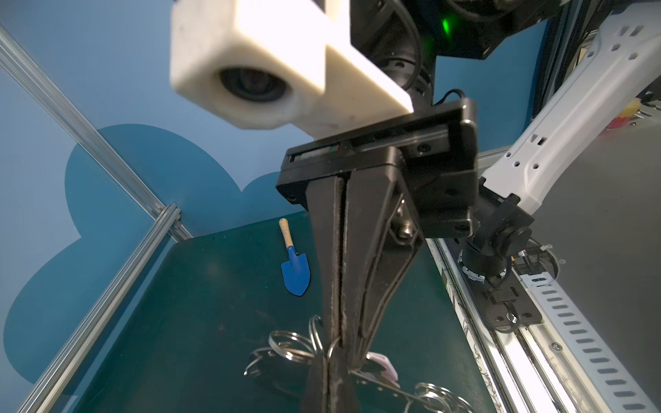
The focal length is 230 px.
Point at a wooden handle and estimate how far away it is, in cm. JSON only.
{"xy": [286, 233], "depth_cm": 55.8}
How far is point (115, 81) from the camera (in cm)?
47.7
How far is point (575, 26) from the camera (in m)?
0.430
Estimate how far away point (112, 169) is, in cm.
56.8
